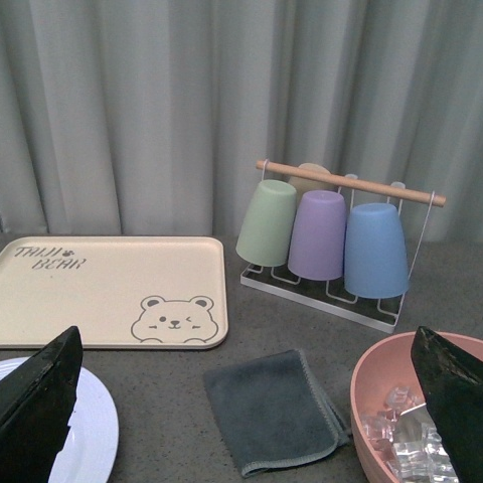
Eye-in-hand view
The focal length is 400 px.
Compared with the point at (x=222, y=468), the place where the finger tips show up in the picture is higher.
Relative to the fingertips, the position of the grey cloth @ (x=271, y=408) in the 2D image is lower.
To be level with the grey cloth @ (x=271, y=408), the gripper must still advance 21 centimeters.
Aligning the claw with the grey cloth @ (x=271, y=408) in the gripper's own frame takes 6 centimeters to the right and 29 centimeters down.
